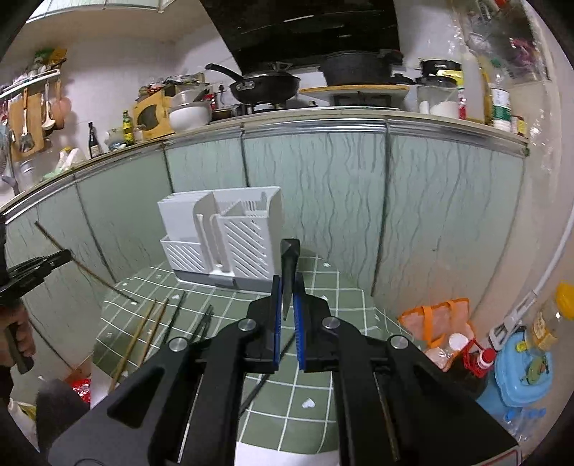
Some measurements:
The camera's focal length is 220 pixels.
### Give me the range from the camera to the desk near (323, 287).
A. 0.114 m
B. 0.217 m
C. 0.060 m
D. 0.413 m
D

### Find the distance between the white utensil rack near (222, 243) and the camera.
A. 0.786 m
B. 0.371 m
B

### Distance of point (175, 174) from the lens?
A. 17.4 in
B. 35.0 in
B

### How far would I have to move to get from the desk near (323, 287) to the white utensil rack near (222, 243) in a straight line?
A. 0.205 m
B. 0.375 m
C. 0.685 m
A

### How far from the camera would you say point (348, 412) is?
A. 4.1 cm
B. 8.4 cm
A

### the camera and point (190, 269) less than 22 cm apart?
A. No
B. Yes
A

